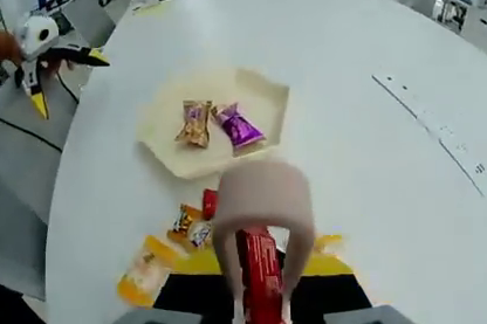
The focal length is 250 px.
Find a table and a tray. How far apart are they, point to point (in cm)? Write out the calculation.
Table: at (407, 235), depth ≈ 22.1 cm
Tray: at (173, 153), depth ≈ 30.7 cm
Difference across the image ≈ 28.5 cm
Depth difference = 30.7 - 22.1 = 8.6 cm
Straight-line distance = √(difference across the image² + depth difference²) = √(28.5² + 8.6²) = 29.8 cm
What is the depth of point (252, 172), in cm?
7.0
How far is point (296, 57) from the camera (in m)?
0.48
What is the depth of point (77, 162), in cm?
31.4
